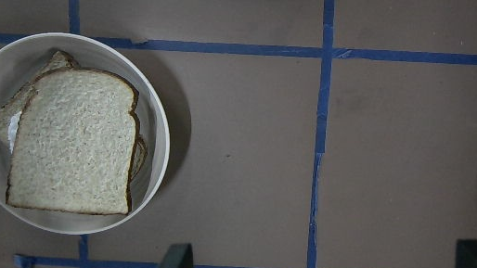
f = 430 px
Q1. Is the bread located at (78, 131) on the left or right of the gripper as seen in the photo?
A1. Left

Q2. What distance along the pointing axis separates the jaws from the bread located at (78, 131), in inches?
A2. 9.3 in

